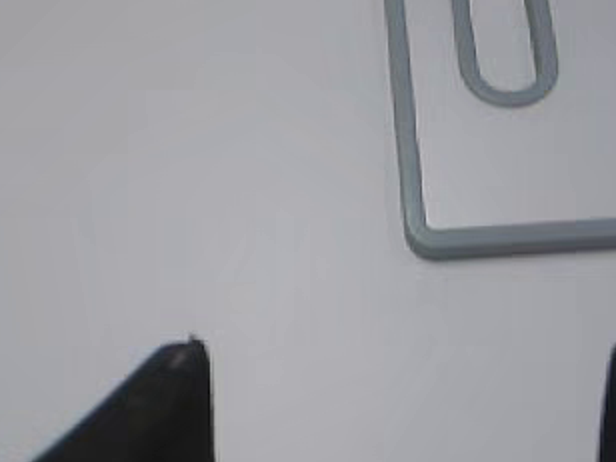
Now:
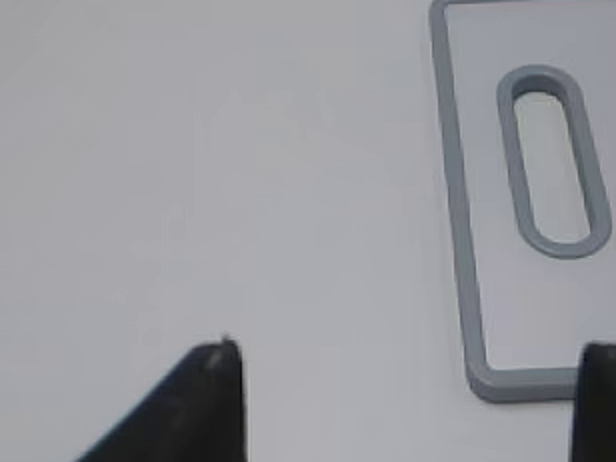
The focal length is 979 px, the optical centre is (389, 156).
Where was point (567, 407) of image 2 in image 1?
[506, 264]
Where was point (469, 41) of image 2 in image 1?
out of view
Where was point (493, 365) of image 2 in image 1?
[432, 224]
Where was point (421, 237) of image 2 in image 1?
[357, 82]
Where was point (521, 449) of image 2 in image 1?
[458, 308]
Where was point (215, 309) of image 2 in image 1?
[139, 163]
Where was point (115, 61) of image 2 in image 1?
out of view
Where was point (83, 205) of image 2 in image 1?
out of view
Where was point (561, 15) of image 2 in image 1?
out of view
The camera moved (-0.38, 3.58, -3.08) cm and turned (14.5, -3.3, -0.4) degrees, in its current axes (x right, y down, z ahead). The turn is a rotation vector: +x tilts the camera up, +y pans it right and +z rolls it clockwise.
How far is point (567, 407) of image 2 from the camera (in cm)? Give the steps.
In image 1: (506, 264)
Lens distortion: small
Without the rotation = (506, 264) rotated by (-14.5, 3.3, 0.4) degrees = (572, 531)
Shift in y = 531 - 407 = 124 px
Pixels from centre = 531 - 156 = 375 px
Depth = (focal length * move down - pixels from centre * move ahead) / shift = (979 * 3.58 - 375 * (-3.08)) / 124 = (3504.82 - (-1155)) / 124 = 4659.82 / 124 = 37.6 cm
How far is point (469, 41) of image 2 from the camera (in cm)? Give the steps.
In image 1: out of view, so can't triangulate
Depth by eye ≈ 49.8 cm
